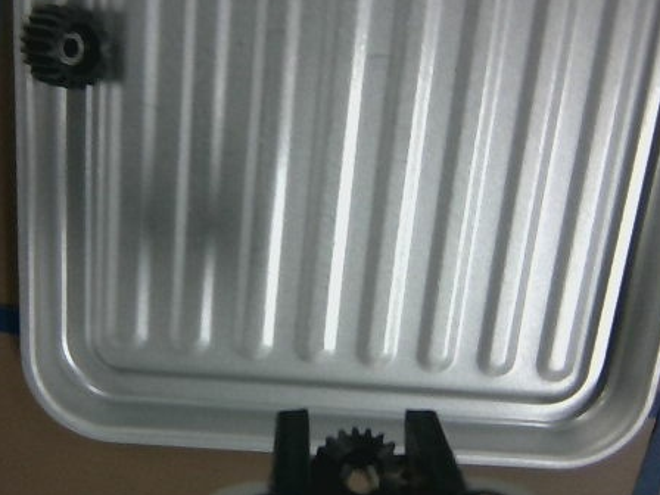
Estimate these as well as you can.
Q: How much jaw opening does the small black toothed gear at (62, 37) require in cm?
A: about 2.2 cm
Q: Tell me the distance between the camera and the small black toothed gear at (62, 37). Report lengths in cm.
A: about 18.3 cm
